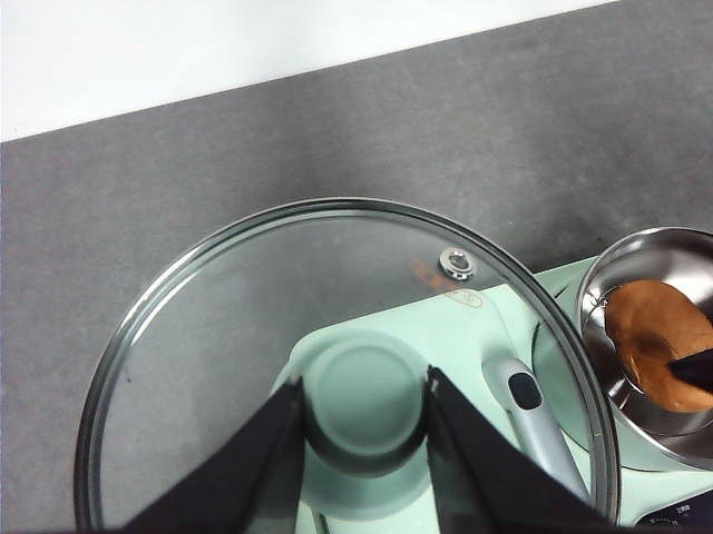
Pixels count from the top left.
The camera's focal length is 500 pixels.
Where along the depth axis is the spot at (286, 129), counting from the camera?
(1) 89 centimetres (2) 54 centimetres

(2) 54 centimetres

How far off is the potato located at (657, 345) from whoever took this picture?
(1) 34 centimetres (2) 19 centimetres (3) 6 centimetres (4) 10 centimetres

(1) 34 centimetres

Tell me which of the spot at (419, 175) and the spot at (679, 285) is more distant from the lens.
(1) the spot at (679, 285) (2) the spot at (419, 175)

(2) the spot at (419, 175)

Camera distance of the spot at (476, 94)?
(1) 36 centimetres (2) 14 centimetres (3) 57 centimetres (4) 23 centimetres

(3) 57 centimetres

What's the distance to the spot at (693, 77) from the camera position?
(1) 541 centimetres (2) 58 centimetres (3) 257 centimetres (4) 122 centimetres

(2) 58 centimetres

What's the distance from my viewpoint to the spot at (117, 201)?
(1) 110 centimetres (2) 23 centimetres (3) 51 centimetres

(3) 51 centimetres

